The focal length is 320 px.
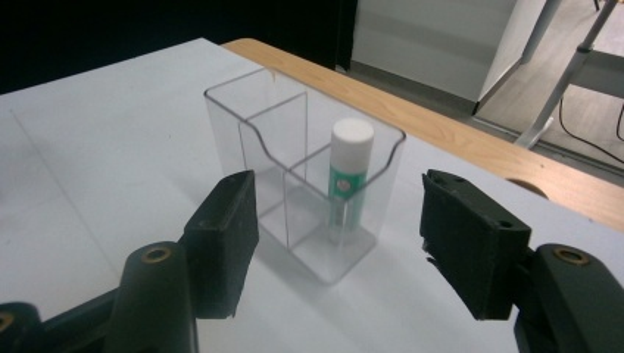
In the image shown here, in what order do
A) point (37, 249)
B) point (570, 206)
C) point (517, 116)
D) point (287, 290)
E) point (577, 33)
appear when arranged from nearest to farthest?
point (287, 290), point (37, 249), point (570, 206), point (517, 116), point (577, 33)

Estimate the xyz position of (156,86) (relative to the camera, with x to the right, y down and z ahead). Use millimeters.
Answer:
(-209, -122, 430)

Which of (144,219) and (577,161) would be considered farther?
(577,161)

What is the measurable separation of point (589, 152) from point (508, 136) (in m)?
0.304

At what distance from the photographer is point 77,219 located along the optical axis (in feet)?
0.861

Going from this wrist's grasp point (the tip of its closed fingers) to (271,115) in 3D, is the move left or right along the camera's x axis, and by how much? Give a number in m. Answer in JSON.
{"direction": "left", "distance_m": 0.035}

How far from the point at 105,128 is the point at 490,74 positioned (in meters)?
1.492

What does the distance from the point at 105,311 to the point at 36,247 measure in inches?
9.88

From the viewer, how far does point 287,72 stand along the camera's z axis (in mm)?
510

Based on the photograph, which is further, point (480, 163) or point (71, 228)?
point (480, 163)

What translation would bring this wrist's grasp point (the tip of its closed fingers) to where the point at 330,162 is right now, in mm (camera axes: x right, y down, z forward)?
(4, -15, 99)

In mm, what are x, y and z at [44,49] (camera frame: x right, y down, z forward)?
(-604, -288, 720)

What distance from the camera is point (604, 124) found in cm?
142.7

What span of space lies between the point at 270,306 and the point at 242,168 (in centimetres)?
9.6

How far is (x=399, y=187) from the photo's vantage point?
29.4 cm

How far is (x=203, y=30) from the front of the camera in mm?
1010

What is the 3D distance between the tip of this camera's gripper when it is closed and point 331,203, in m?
0.057

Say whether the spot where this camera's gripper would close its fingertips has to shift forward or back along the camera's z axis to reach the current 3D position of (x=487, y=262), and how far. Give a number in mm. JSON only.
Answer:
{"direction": "back", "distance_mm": 41}

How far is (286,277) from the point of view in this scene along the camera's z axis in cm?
22.7

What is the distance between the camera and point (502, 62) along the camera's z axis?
144.8 centimetres

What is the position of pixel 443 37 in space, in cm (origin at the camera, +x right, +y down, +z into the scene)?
(57.4, -60.2, 138.1)

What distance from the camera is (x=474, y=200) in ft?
0.261

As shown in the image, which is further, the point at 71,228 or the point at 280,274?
the point at 71,228

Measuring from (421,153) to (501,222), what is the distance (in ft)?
0.895

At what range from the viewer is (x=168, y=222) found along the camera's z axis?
0.262 meters

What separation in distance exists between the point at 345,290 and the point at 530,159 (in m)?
0.274

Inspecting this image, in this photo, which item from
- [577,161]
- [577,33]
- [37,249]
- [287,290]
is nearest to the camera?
[287,290]
